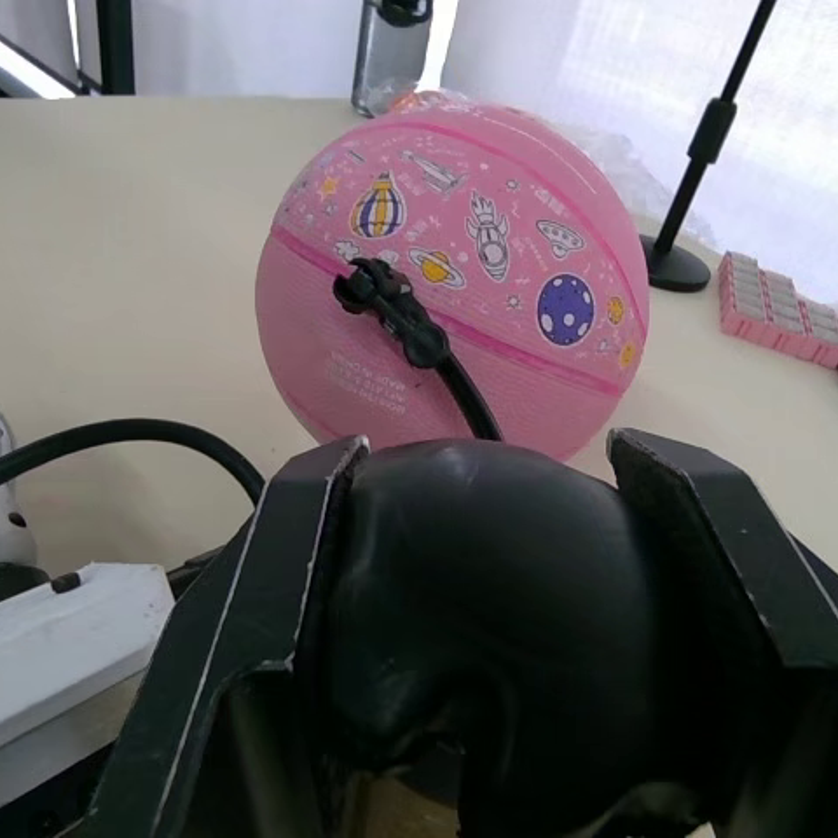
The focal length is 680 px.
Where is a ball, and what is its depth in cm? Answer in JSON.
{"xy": [514, 240], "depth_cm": 23.1}
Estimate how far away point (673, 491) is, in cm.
7.2
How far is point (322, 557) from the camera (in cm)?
6.8
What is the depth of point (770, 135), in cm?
68.4
